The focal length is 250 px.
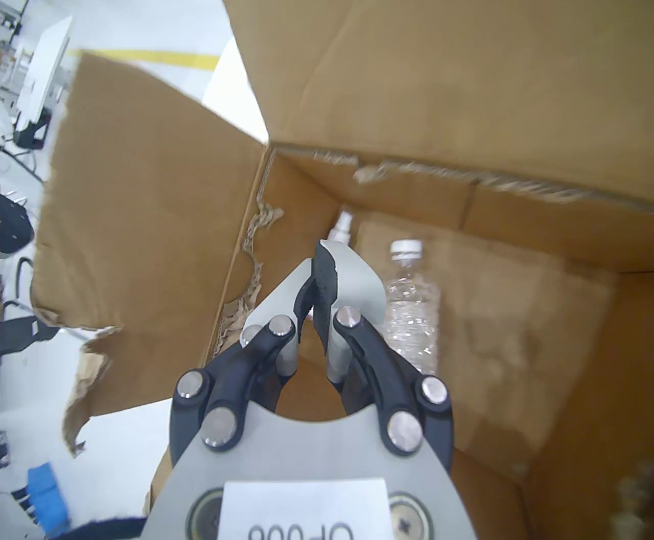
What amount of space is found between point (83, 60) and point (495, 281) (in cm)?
34.5

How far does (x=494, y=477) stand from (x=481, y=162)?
0.284 metres

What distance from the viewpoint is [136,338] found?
16.6 cm

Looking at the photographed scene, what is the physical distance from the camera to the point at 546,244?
7.89 inches

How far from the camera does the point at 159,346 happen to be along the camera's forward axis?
18.0 centimetres

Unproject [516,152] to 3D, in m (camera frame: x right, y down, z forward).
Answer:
(0.099, -0.055, 0.114)

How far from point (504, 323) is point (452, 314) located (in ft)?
0.159

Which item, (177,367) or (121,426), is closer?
(177,367)

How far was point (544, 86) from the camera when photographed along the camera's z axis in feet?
0.289

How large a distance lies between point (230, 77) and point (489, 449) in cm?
66.9

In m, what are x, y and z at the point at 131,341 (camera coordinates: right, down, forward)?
(-0.127, 0.054, 0.164)

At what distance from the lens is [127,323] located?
160 millimetres

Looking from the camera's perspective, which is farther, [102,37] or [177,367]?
[102,37]

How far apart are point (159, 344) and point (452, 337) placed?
27.5 centimetres

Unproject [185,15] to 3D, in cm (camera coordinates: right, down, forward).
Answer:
(-91.3, -173.2, 156.7)

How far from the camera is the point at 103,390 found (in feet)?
0.515

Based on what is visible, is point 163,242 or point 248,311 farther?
point 248,311

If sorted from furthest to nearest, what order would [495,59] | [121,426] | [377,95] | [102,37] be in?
[102,37] → [121,426] → [377,95] → [495,59]

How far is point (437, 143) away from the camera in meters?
0.133

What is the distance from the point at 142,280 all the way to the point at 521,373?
338mm

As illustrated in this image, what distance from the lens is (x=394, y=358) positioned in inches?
2.92

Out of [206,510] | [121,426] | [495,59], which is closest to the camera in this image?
[206,510]

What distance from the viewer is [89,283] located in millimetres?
139
